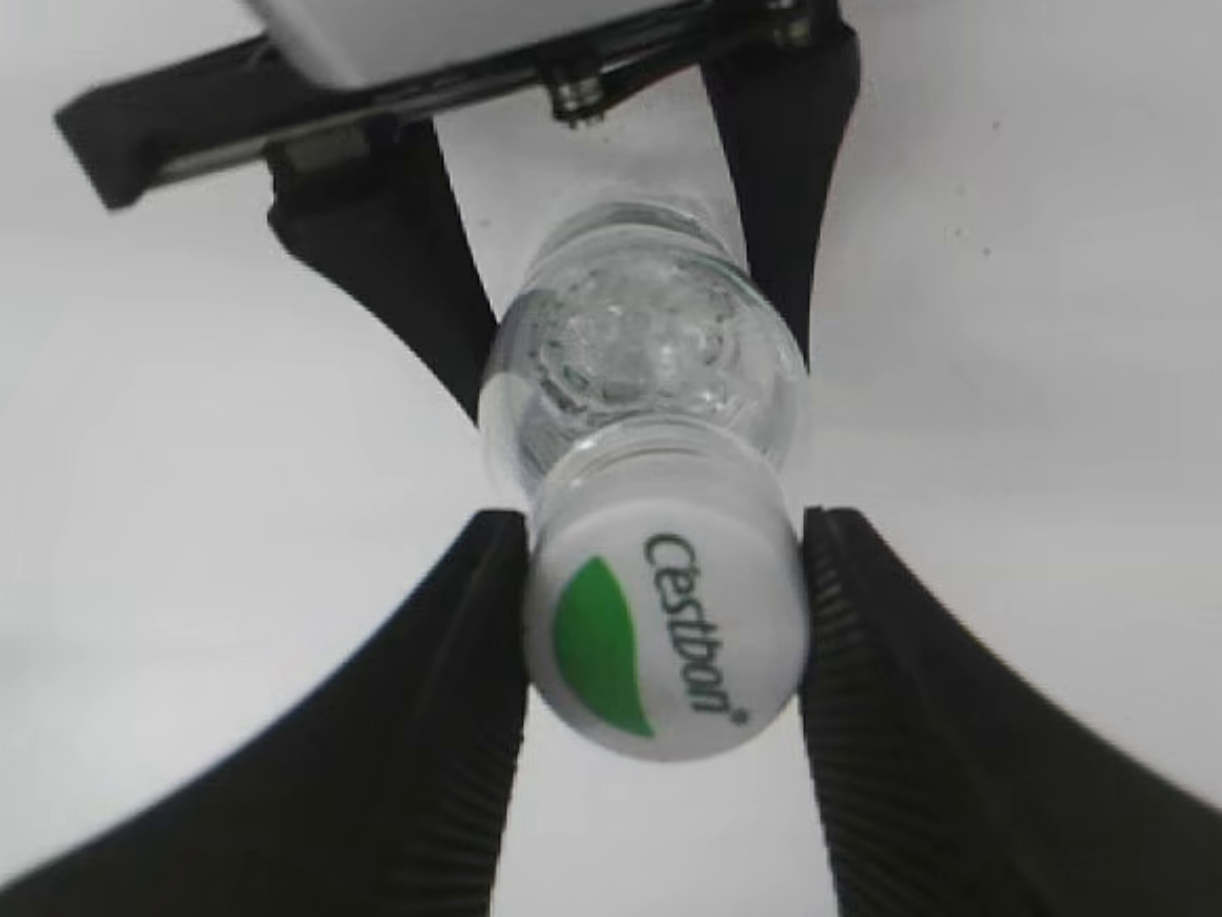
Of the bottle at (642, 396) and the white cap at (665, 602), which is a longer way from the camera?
the bottle
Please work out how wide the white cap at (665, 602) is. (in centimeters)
roughly 2.9 cm
